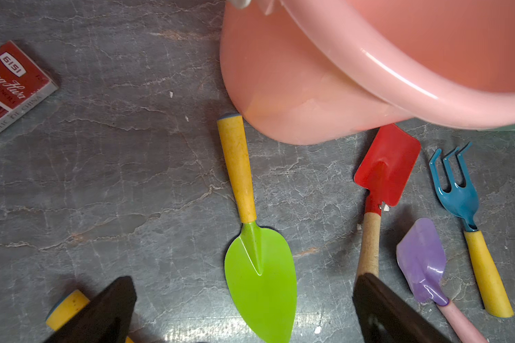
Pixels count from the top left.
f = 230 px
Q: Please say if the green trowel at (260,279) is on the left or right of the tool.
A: right
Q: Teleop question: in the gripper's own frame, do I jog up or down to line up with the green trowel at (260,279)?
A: down
